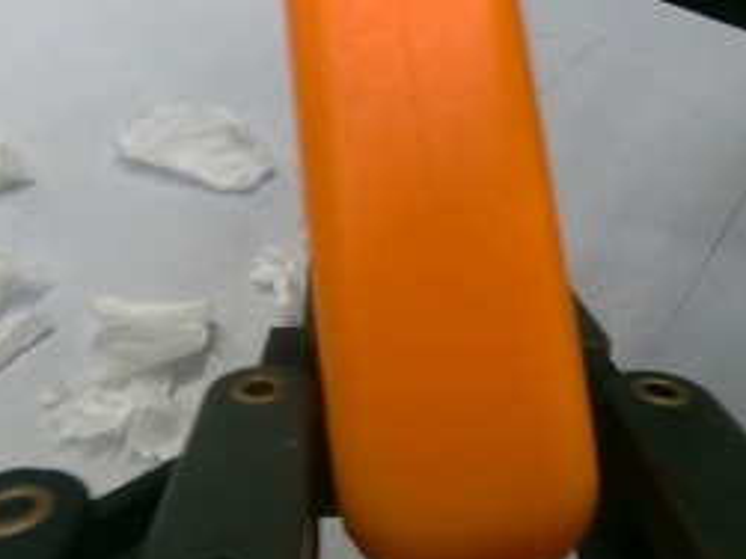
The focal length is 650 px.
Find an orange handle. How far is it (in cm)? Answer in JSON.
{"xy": [465, 468], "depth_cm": 7.2}
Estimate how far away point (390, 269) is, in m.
0.077
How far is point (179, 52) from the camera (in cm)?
27.7
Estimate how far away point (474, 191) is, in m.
0.078
